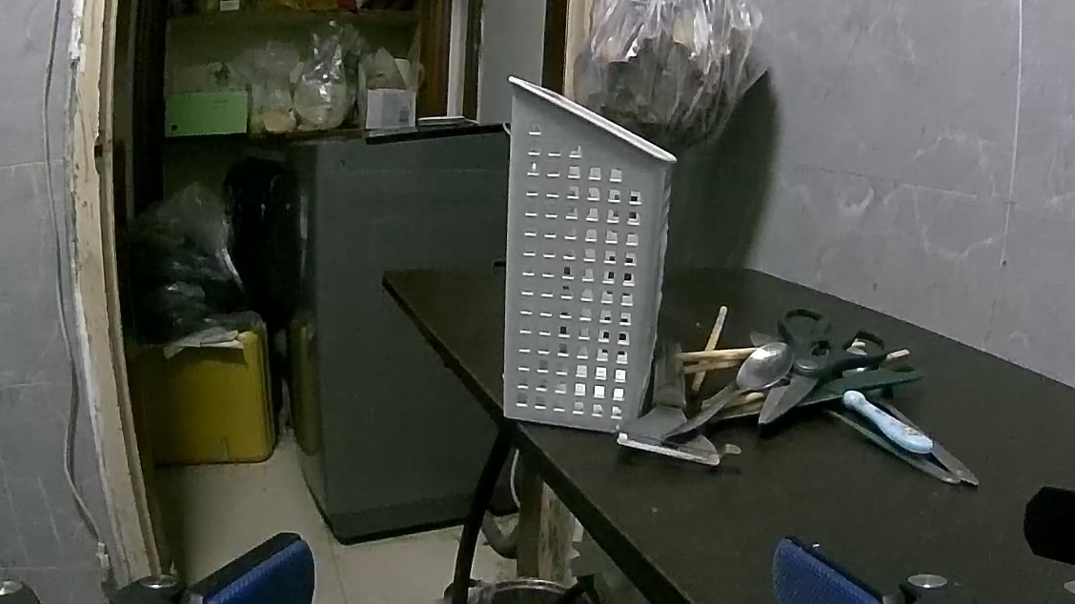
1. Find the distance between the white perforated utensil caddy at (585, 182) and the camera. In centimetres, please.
That's 32.5 centimetres.
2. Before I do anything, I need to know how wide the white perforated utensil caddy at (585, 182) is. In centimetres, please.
Just about 7.6 centimetres.
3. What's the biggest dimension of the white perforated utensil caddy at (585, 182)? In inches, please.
I make the white perforated utensil caddy at (585, 182) about 6.1 inches.
